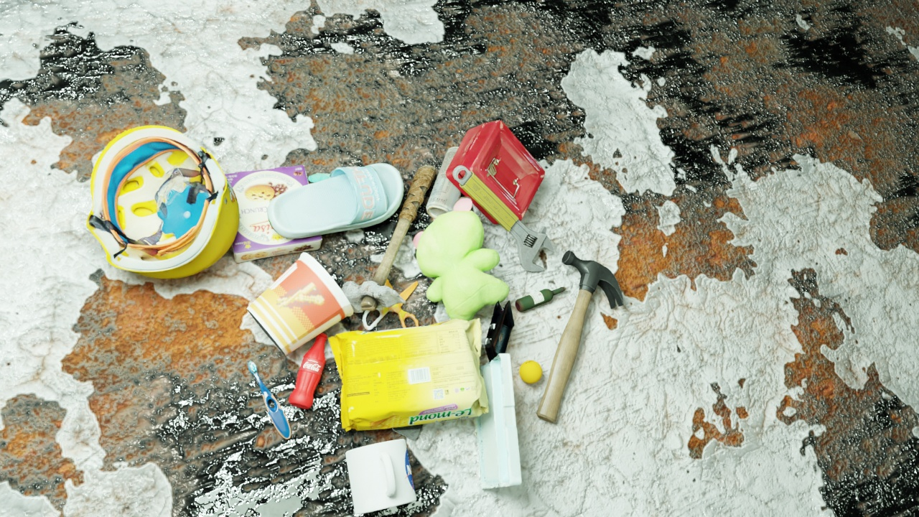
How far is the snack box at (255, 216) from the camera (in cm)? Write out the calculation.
Opposite edges: (233, 252), (322, 237)
Physical size across the line of sight ≈ 15.2 cm
Size in pixels = √((322 − 233)² + (252 − 237)²) = 90 px
Focal length ≈ 660 px
Distance = focal length × physical size ÷ size in pixels = 660 × 15.2 ÷ 90 = 111.5 cm
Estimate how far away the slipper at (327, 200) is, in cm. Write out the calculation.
Opposite edges: (267, 211), (404, 188)
Physical size across the line of sight ≈ 23.0 cm
Size in pixels = √((404 − 267)² + (211 − 188)²) = 139 px
Distance = focal length × physical size ÷ size in pixels = 660 × 23.0 ÷ 139 = 109.2 cm
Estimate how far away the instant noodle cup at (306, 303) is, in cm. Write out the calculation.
Opposite edges: (267, 334), (334, 279)
Physical size across the line of sight ≈ 13.5 cm
Size in pixels = √((334 − 267)² + (334 − 279)²) = 87 px
Distance = focal length × physical size ÷ size in pixels = 660 × 13.5 ÷ 87 = 102.4 cm
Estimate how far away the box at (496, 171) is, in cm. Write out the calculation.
Opposite edges: (462, 138), (529, 206)
Physical size across the line of sight ≈ 17.4 cm
Size in pixels = √((529 − 462)² + (206 − 138)²) = 95 px
Distance = focal length × physical size ÷ size in pixels = 660 × 17.4 ÷ 95 = 120.9 cm
